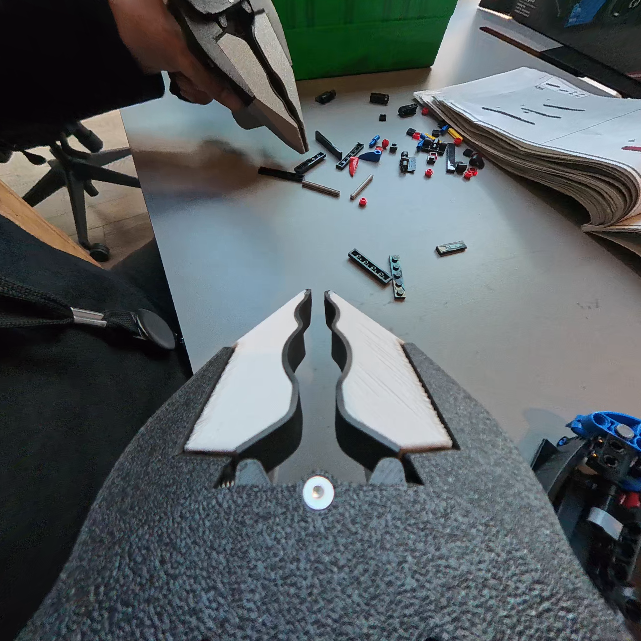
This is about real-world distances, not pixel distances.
The distance separating pixel x=634, y=166 and pixel x=209, y=296 is roughly 32.8 cm.
Pixel x=97, y=101 appears at a camera distance of 25.6 cm.
Along the camera's viewing axis, pixel x=610, y=569 is 9.7 cm out.
